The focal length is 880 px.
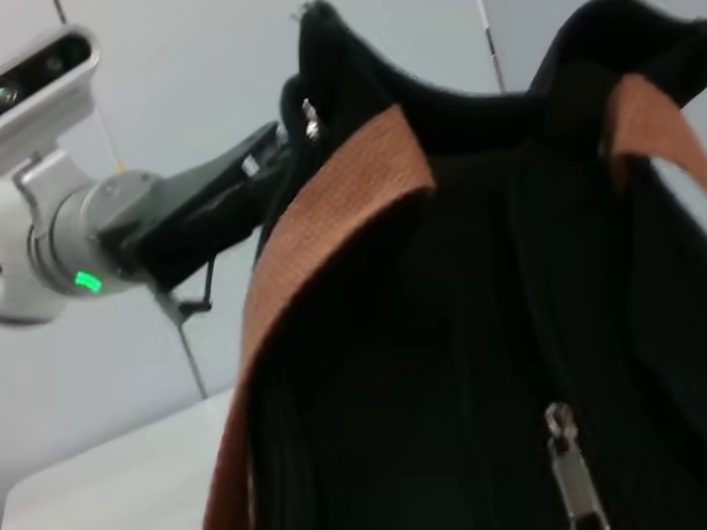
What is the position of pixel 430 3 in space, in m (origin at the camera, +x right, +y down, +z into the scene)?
(0.079, -0.271, 0.908)

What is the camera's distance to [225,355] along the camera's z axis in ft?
2.970

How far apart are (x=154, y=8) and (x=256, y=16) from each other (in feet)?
0.310

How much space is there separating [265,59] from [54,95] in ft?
1.473

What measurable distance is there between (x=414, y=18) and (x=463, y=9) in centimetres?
5.8

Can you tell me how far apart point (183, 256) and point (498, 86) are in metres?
0.640

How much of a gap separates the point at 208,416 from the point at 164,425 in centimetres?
4.5

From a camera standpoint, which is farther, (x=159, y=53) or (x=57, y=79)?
(x=159, y=53)

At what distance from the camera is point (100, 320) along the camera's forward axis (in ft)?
2.800

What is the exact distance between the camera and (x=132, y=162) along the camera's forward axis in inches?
33.16

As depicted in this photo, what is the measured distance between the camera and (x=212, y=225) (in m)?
0.380

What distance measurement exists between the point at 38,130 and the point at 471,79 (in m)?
0.587

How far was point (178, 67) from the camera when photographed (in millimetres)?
841

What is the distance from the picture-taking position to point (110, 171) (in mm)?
837

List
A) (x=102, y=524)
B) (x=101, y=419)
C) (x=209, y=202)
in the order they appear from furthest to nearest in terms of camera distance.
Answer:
(x=101, y=419)
(x=102, y=524)
(x=209, y=202)

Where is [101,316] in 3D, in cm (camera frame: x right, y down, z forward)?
(-23.6, 4.8, 85.3)

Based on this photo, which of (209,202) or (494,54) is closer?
(209,202)

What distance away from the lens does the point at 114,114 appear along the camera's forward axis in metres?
0.830

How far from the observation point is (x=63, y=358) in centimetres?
84.8

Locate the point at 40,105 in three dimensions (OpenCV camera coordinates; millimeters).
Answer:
(-148, -76, 431)

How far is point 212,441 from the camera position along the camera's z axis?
790mm

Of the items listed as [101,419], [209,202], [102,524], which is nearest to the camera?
[209,202]
